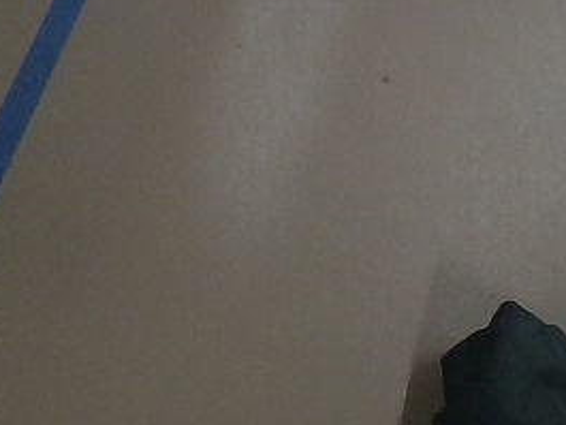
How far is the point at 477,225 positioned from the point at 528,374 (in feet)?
0.217

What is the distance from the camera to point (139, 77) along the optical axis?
37.9cm

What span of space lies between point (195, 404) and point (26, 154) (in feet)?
0.336

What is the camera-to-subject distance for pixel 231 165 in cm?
37.8

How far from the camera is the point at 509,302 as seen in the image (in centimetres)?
37.6

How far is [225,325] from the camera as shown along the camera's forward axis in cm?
35.5

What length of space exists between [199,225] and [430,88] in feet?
0.388

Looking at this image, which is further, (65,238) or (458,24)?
(458,24)

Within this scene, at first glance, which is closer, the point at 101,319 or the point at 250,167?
the point at 101,319

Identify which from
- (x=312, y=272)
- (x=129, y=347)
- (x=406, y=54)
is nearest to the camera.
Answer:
(x=129, y=347)

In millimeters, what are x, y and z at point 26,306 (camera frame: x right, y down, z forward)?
(-83, 31, 338)

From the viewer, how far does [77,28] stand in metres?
0.379

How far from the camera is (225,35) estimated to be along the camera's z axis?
396 mm

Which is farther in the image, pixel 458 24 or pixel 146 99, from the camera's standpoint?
pixel 458 24

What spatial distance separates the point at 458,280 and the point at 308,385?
7.7 centimetres

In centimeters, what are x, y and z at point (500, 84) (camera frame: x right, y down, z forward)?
(9.4, -5.6, 42.8)

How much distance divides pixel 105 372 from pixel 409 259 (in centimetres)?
12.2

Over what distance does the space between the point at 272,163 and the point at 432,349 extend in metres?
0.093

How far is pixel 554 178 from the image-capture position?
0.420 m

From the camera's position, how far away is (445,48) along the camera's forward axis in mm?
426

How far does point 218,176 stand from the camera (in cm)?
37.5

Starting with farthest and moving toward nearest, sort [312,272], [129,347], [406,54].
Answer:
[406,54] > [312,272] > [129,347]

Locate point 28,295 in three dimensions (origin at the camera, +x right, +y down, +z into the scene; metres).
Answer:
(-0.082, 0.028, 0.340)
